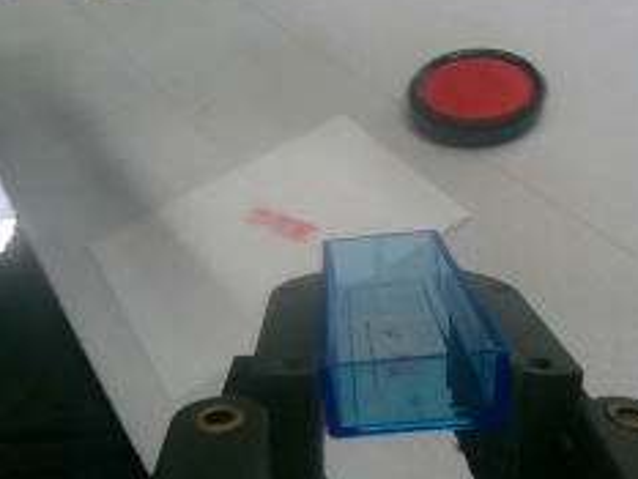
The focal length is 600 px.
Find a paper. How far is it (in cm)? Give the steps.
Location: (198, 261)
Edge pixels: (134, 326), (393, 157)
Apparent size = √((393 − 134)² + (326 − 157)²) = 309 px
Physical size ≈ 14.6 cm
Distance = focal length × physical size / apparent size = 600 × 14.6 / 309 = 28.3 cm
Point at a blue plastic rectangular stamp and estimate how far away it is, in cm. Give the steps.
Location: (414, 365)
Edge pixels: (324, 337), (494, 327)
Apparent size = √((494 − 324)² + (337 − 327)²) = 170 px
Physical size ≈ 2.4 cm
Distance = focal length × physical size / apparent size = 600 × 2.4 / 170 = 8.5 cm
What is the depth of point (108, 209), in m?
0.302
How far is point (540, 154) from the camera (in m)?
0.282
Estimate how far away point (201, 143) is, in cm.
32.4
